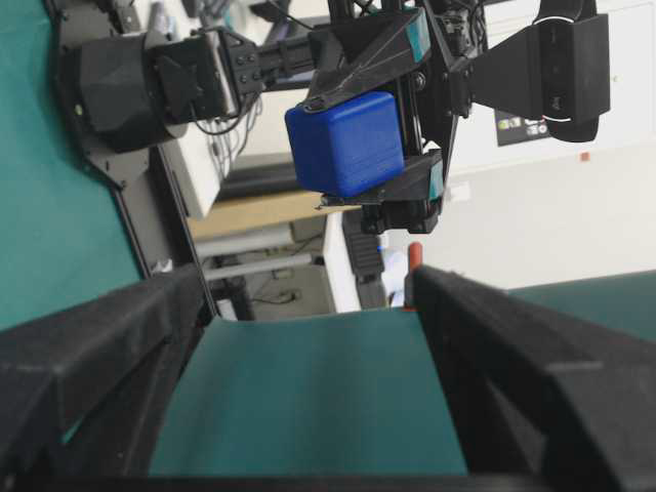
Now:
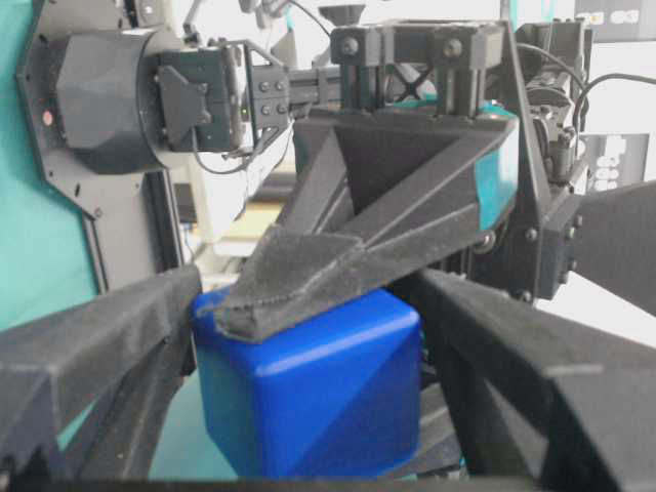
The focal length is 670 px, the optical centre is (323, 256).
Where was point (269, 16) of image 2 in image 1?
[211, 18]
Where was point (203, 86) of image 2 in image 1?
[193, 67]
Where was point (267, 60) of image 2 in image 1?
[238, 40]
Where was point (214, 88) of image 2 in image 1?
[202, 68]
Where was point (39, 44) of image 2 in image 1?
[63, 53]
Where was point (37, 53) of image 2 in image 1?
[63, 60]
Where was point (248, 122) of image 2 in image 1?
[231, 91]
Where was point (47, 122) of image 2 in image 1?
[79, 113]
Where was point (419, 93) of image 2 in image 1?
[370, 9]
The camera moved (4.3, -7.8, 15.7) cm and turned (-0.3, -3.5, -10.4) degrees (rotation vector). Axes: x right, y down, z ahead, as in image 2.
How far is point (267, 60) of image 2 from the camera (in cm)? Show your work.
Same point in image 1: (238, 40)
Lens distortion: small
Without the rotation = (238, 40) rotated by (0.3, 3.5, 10.4) degrees = (319, 29)
Disparity in x = 319 - 267 = 52 px
Pixels from centre = 319 - 323 = -4 px
Depth = (focal length * move right - pixels from centre * move ahead) / disparity = (670 * 4.3 - (-4) * 15.7) / 52 = (2881 - (-62.8)) / 52 = 2943.8 / 52 = 56.6 cm
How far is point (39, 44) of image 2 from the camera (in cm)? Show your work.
Same point in image 1: (63, 53)
Lens distortion: small
Without the rotation = (63, 53) rotated by (0.3, 3.5, 10.4) degrees = (149, 14)
Disparity in x = 149 - 39 = 110 px
Pixels from centre = 149 - 323 = -174 px
Depth = (focal length * move right - pixels from centre * move ahead) / disparity = (670 * 4.3 - (-174) * 15.7) / 110 = (2881 - (-2731.8)) / 110 = 5612.8 / 110 = 51.0 cm
